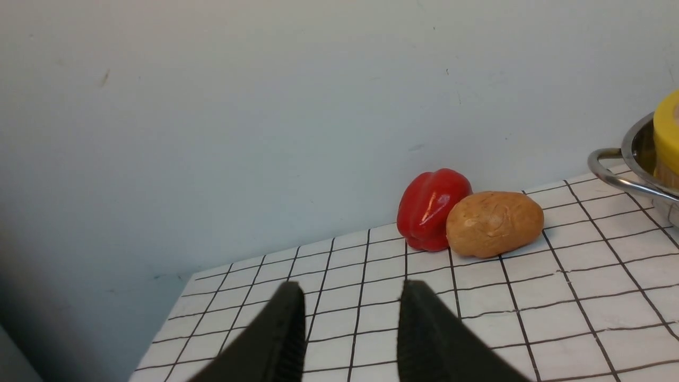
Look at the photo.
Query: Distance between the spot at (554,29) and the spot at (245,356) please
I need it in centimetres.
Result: approximately 53.5 centimetres
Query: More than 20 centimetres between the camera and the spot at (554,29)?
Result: yes
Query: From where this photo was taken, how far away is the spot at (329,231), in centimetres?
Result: approximately 63.1 centimetres
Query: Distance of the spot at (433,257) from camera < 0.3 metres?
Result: no
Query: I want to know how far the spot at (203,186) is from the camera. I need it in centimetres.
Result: approximately 61.8 centimetres
